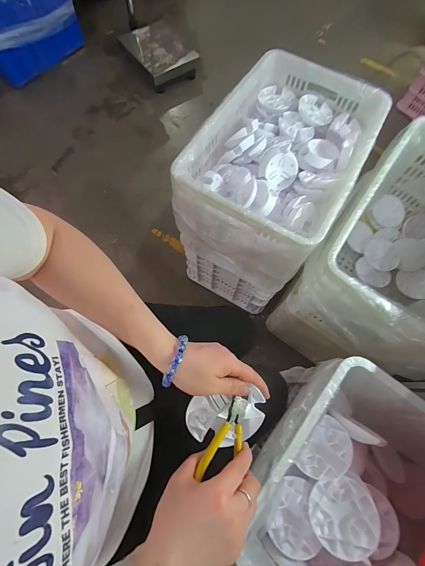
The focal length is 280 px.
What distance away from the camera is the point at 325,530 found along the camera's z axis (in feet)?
1.47

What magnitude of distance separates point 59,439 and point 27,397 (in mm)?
38

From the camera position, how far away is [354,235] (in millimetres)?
932

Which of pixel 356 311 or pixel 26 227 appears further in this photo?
pixel 356 311

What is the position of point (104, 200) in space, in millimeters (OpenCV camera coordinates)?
(-536, -409, 1374)

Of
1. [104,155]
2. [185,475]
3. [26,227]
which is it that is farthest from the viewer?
[104,155]

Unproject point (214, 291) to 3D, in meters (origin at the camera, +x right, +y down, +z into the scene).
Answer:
(0.008, 0.036, 1.147)

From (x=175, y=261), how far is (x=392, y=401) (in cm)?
89.6

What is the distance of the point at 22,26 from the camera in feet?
4.58

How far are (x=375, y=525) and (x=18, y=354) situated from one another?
579mm

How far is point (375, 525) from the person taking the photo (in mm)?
444

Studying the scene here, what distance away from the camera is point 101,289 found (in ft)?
1.03

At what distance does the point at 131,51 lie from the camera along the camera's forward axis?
62.38 inches

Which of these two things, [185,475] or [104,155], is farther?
[104,155]

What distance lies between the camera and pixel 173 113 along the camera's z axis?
1.51 meters

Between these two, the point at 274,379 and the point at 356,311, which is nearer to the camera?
the point at 356,311

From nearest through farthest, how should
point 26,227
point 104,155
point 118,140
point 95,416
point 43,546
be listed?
point 43,546, point 95,416, point 26,227, point 104,155, point 118,140

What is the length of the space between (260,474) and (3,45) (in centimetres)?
198.2

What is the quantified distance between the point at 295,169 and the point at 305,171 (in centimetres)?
2.5

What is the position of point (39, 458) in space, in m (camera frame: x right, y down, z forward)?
(-0.110, 0.112, 0.177)

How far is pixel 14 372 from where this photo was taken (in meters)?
0.18

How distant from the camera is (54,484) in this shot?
0.18 metres

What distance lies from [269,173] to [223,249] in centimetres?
22.7
